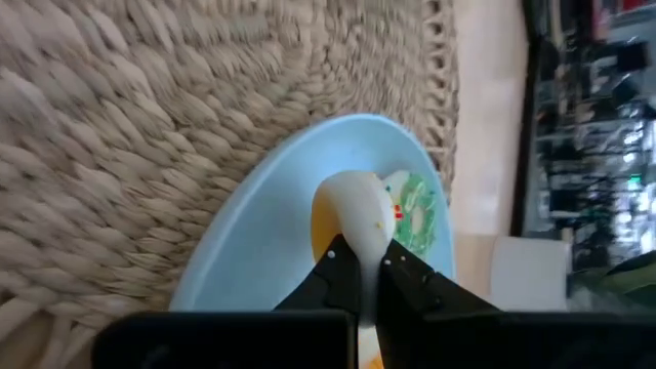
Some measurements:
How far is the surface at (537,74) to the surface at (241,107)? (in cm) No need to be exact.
67
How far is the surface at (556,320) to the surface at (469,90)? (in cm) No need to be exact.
33
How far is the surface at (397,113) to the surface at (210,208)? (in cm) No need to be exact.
13
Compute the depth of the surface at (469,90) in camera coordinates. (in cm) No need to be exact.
33
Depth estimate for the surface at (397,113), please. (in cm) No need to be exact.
19
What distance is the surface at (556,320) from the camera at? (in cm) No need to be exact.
3
